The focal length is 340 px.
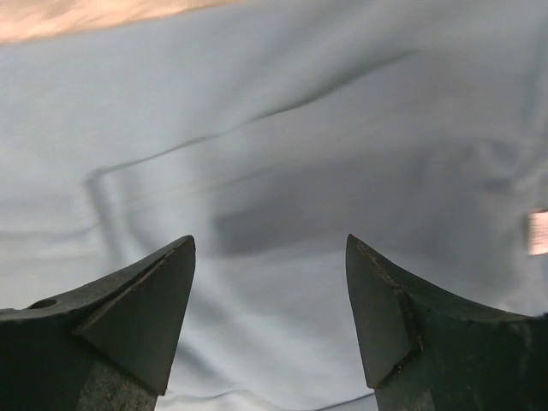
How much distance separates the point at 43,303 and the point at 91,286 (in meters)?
0.01

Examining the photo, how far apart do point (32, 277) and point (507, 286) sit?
0.908 feet

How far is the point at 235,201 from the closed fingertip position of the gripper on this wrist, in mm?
42

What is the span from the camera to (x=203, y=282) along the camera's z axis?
191 millimetres

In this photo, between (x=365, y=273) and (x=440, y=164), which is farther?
(x=440, y=164)

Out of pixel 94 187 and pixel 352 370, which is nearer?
pixel 94 187

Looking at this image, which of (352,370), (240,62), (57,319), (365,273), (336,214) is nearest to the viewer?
(57,319)

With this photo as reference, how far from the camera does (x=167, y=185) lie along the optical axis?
6.93 inches

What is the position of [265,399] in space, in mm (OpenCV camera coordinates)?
(-10, 126, 214)

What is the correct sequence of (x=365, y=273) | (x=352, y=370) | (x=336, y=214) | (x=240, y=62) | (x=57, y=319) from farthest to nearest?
(x=352, y=370), (x=336, y=214), (x=240, y=62), (x=365, y=273), (x=57, y=319)

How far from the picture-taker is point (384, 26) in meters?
0.16

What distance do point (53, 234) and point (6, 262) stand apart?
32mm

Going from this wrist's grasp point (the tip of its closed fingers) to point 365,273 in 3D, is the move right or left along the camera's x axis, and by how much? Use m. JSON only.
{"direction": "right", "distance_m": 0.033}

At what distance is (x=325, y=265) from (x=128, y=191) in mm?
115

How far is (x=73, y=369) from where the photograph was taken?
6.4cm

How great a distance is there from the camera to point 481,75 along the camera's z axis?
6.76 inches

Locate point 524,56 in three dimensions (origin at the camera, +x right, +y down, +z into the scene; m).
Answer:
(0.124, -0.075, 0.170)

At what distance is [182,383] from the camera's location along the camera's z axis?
0.677ft

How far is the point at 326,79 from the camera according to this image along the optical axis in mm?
168

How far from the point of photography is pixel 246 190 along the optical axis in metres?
0.18

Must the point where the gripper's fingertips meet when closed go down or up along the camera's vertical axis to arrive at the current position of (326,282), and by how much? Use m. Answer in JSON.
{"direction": "down", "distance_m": 0.027}

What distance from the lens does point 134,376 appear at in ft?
0.29

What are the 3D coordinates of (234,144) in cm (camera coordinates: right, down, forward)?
(-2.4, -3.0, 17.3)

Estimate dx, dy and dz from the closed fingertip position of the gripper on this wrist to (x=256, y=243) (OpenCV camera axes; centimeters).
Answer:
(-0.8, 0.4, 3.8)

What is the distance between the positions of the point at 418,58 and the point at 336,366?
0.602 ft

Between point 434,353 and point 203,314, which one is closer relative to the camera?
point 434,353

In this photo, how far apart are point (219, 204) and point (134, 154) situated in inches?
1.96
